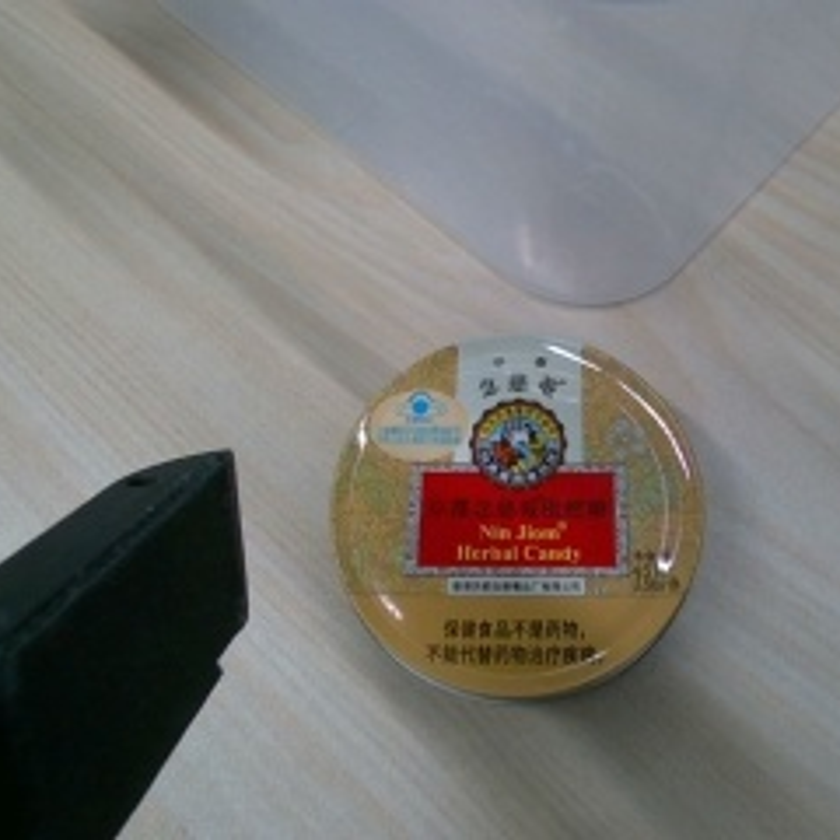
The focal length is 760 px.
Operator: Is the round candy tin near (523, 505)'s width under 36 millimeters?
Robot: No
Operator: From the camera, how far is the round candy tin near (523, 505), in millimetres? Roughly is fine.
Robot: Estimated at 141 millimeters.
